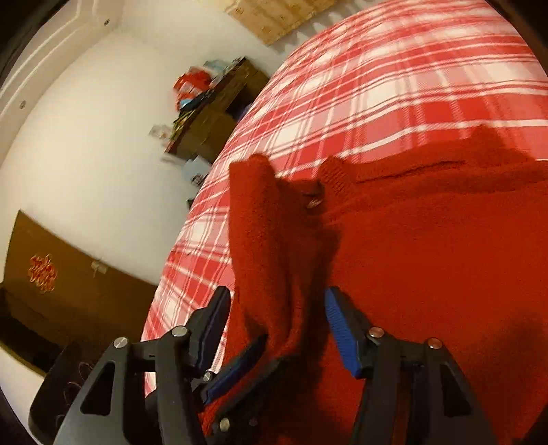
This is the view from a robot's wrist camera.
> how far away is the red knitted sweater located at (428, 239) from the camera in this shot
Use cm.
~9.0 centimeters
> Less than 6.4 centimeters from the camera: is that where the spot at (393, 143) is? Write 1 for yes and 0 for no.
0
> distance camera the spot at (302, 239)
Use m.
~0.135 meters
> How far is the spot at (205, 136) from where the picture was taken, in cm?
~144.3 centimeters
